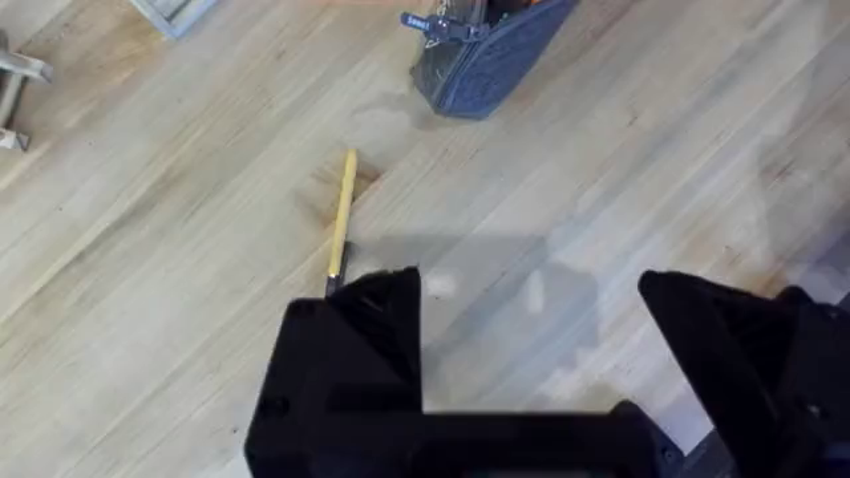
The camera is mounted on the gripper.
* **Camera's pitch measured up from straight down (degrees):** 4°
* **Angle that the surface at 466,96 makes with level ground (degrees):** 71°
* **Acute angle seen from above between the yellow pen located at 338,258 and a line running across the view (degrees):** 82°
